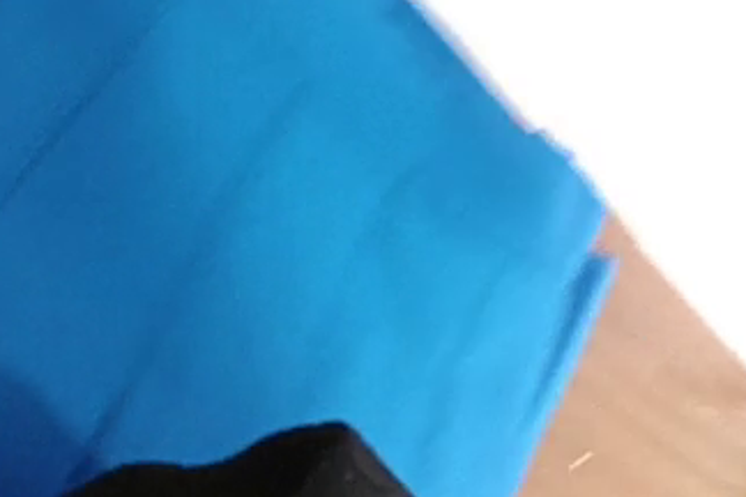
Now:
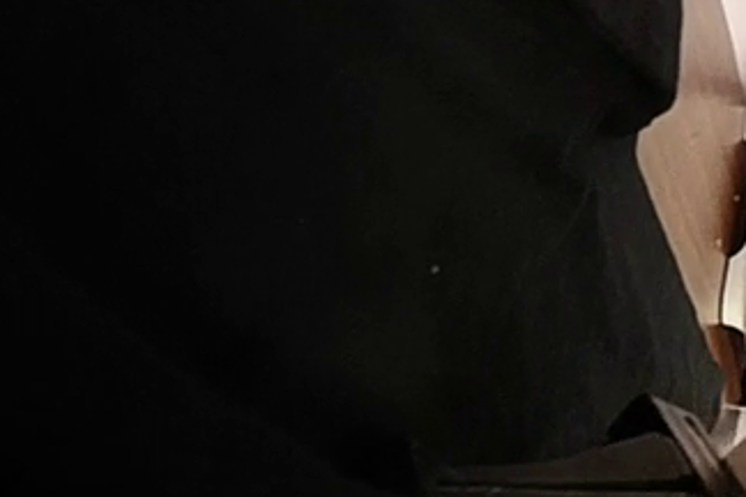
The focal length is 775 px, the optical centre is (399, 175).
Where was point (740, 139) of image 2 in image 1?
out of view
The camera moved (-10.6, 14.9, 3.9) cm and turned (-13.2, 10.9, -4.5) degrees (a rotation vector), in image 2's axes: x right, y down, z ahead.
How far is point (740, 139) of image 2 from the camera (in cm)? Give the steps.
Same point in image 1: out of view, so can't triangulate
Estimated depth ≈ 61.7 cm
